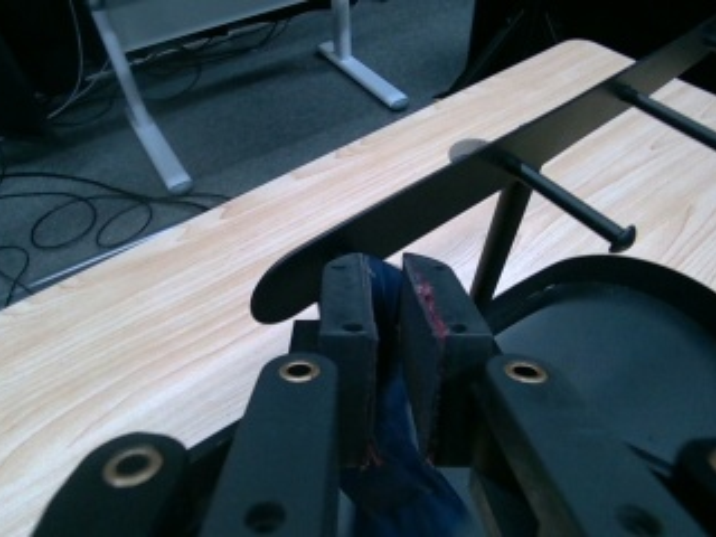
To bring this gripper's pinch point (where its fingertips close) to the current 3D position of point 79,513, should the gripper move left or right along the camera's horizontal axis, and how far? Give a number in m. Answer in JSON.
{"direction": "left", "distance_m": 0.033}

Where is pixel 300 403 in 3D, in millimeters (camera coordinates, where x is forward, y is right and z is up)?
(64, -8, -18)

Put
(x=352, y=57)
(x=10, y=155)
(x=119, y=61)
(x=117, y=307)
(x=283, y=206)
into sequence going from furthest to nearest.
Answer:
(x=352, y=57)
(x=10, y=155)
(x=119, y=61)
(x=283, y=206)
(x=117, y=307)

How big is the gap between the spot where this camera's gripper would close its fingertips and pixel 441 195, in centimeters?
4.1

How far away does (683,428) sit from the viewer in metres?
0.284

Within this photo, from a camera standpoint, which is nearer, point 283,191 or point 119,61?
point 283,191

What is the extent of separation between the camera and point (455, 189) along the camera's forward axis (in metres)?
0.140

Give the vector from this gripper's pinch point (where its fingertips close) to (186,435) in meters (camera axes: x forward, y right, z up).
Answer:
(0.171, -0.107, -0.092)

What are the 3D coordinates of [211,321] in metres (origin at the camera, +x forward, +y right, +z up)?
(0.335, -0.102, -0.037)

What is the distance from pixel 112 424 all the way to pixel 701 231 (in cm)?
44.0

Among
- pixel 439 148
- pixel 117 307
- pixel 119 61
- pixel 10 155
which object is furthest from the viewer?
pixel 10 155

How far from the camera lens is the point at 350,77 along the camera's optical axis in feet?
5.588

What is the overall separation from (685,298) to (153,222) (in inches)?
48.60

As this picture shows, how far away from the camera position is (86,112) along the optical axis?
1593mm

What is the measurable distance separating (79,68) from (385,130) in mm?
1586

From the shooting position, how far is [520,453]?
0.196 feet

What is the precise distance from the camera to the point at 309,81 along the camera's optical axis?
169.7 cm

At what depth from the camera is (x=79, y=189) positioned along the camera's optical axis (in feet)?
4.473

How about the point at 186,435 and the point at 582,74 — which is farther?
the point at 582,74

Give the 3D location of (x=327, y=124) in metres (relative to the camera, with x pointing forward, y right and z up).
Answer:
(1.545, -0.097, 0.460)

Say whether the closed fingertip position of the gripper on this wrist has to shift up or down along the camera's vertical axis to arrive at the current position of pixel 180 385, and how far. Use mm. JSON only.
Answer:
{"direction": "down", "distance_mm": 67}

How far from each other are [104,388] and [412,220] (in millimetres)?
262

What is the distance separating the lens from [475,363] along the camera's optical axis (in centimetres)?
7.8

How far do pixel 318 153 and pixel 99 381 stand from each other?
4.018ft

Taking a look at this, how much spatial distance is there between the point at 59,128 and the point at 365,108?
3.310 feet

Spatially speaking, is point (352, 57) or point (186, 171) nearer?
point (186, 171)

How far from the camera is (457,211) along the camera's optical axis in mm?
150
